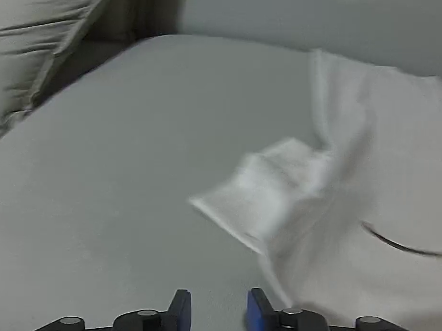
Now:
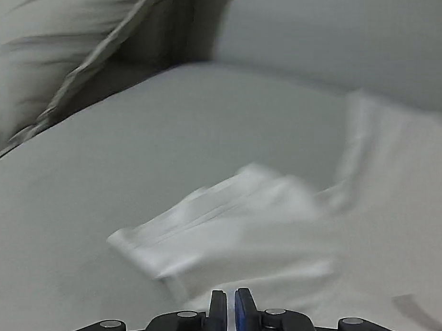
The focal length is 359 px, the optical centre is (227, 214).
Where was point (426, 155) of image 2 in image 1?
[384, 106]
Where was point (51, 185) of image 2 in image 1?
[51, 162]
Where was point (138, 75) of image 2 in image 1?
[109, 51]
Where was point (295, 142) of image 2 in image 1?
[265, 102]
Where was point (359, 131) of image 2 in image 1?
[321, 88]
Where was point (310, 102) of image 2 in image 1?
[275, 64]
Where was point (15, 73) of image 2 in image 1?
out of view
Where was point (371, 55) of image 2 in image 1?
[328, 16]
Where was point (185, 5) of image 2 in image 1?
out of view
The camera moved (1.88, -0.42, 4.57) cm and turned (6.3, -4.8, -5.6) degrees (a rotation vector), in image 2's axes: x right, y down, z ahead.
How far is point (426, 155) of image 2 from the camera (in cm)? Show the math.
Match in image 1: (384, 106)
Lens distortion: too large to triangulate
Estimated depth ≈ 36.9 cm
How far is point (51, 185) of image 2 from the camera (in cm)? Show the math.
Match in image 1: (51, 162)
Lens distortion: too large to triangulate
Estimated depth ≈ 32.3 cm
